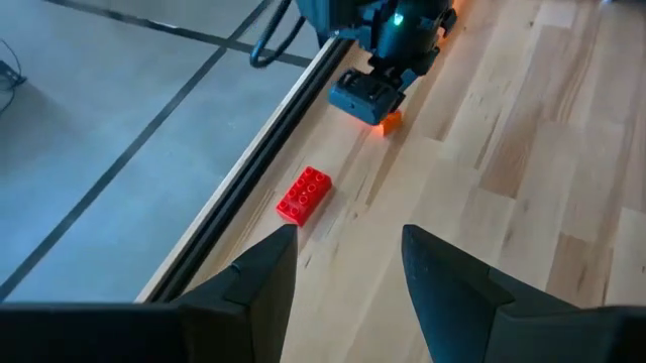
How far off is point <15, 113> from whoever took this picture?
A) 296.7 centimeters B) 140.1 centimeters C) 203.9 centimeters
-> C)
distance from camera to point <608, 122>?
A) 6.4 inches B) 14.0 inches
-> B)
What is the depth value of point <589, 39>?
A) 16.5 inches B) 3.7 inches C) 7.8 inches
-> A)
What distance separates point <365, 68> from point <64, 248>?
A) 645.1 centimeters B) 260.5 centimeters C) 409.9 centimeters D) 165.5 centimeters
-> D)
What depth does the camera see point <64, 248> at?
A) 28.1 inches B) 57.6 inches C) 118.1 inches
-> B)
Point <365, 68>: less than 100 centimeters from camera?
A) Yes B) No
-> A)
